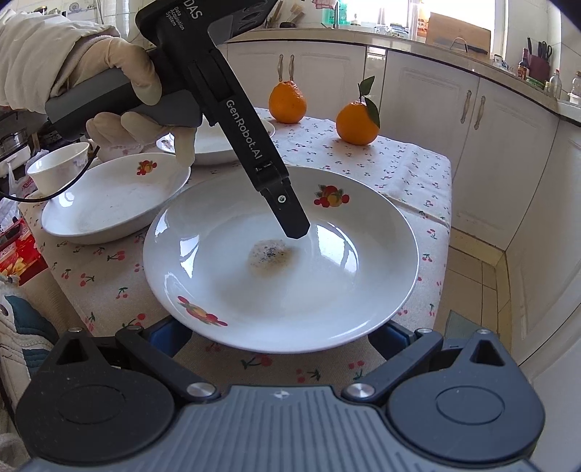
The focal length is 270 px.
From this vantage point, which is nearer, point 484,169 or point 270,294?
point 270,294

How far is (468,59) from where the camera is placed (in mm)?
603

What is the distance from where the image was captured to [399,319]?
0.173m

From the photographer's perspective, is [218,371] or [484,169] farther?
[484,169]

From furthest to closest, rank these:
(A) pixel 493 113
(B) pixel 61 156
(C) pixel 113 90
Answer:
(A) pixel 493 113 → (B) pixel 61 156 → (C) pixel 113 90

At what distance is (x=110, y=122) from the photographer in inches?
5.71

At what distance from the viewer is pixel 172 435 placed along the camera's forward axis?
0.041m

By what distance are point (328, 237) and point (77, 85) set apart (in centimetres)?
22.4

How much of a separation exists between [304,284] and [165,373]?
0.104 metres

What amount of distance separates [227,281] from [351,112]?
400mm

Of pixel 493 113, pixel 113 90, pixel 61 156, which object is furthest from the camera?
pixel 493 113

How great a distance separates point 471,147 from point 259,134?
1091 millimetres

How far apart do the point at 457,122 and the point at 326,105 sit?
0.582 m

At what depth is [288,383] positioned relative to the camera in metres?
0.140

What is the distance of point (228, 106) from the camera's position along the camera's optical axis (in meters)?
0.122

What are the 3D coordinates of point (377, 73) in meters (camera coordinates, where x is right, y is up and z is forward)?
(0.390, 0.710, 0.878)

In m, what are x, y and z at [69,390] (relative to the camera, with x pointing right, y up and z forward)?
(-0.052, -0.035, 0.044)

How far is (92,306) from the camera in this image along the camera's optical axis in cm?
16.6

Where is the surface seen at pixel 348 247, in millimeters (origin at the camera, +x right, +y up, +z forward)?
(45, 1, 179)

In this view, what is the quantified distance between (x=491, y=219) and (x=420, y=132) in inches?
19.44

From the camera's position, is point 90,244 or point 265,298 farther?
point 90,244

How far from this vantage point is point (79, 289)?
0.176m

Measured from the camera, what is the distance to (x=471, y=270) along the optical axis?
0.983 m
